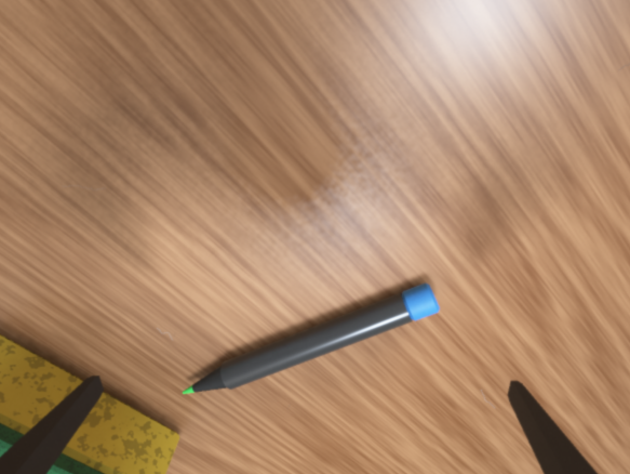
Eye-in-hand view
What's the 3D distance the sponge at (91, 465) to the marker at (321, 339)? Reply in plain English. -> A straight line from the sponge at (91, 465) to the marker at (321, 339) would be 0.095 m long.
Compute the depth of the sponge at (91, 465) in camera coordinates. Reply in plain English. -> The camera is separated from the sponge at (91, 465) by 0.144 m.
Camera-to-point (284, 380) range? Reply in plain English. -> Point (284, 380) has a depth from the camera of 0.161 m.
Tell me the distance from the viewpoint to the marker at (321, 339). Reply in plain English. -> Along the camera's viewing axis, the marker at (321, 339) is 0.139 m out.
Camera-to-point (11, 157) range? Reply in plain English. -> In camera coordinates, point (11, 157) has a depth of 0.124 m.
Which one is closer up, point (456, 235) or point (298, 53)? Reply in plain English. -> Of point (456, 235) and point (298, 53), the lower depth value goes to point (298, 53).
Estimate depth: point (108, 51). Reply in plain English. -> The camera sees point (108, 51) at a depth of 0.110 m.
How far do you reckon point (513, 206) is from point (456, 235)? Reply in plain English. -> The actual distance between point (513, 206) and point (456, 235) is close to 0.021 m.
